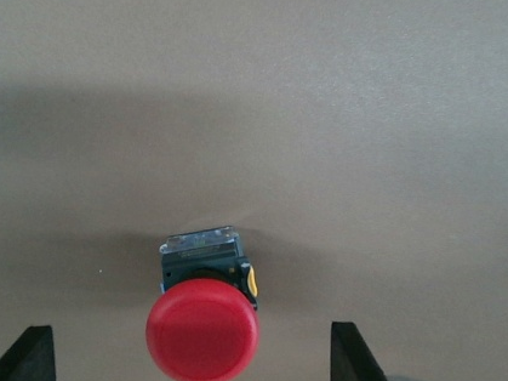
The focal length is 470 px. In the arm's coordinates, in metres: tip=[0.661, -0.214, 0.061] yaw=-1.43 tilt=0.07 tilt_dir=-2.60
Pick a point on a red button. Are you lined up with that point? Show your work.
Red button: at (200, 331)
Going straight down, the gripper lands at: (194, 334)
Gap right in the picture ≈ 0.002 m
Gap up in the picture ≈ 0.005 m
Picture right, in the arm's axes = (cos(yaw), sin(yaw)) = (cos(-1.43), sin(-1.43)) = (0.140, -0.990)
Picture up, in the arm's axes = (-sin(yaw), cos(yaw)) = (0.990, 0.140)
Move = gap right × picture right + gap up × picture up = 0.002 × (0.140, -0.990) + 0.005 × (0.990, 0.140) = (0.005, -0.001) m
Target = tip + move = (0.661, -0.214) + (0.005, -0.001) = (0.666, -0.215) m
Distance to move = √(0.005² + (-0.001)²) = 0.005 m
Lined up (within 0.02 m)? 0.005 < 0.02, so yes
